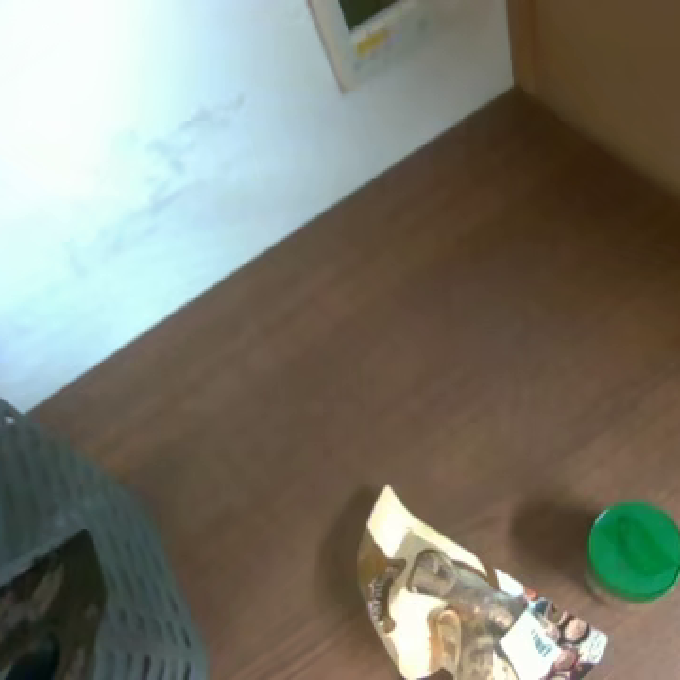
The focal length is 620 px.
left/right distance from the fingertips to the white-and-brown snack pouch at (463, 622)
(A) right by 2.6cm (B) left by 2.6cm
(A) right by 2.6cm
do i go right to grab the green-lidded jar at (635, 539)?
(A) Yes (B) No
(A) Yes
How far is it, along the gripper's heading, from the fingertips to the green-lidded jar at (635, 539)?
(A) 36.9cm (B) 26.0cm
(B) 26.0cm
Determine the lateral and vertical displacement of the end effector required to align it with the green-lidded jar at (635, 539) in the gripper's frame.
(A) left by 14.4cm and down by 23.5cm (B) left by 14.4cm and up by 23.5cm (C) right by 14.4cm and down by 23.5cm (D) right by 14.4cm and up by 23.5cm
(C) right by 14.4cm and down by 23.5cm
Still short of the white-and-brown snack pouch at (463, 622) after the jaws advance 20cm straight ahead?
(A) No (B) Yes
(B) Yes
